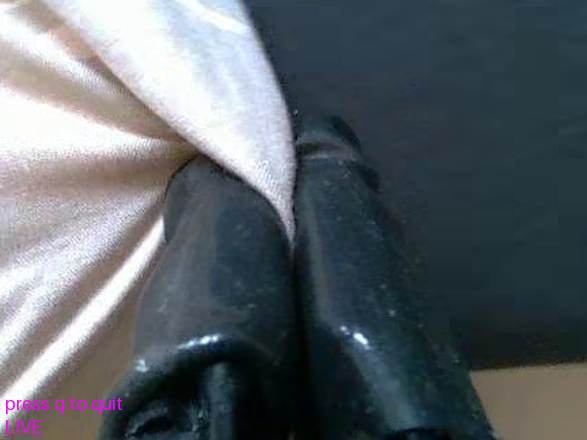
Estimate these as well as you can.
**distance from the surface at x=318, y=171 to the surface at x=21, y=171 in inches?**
1.7 inches

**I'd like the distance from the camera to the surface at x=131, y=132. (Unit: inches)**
3.0 inches

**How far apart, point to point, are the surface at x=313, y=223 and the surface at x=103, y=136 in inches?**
1.4 inches

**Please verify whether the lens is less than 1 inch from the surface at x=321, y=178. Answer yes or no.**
no

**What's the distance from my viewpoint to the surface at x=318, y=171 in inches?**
2.6 inches

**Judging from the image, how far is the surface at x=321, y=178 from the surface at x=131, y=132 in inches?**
1.2 inches

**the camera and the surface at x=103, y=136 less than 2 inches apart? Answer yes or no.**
no

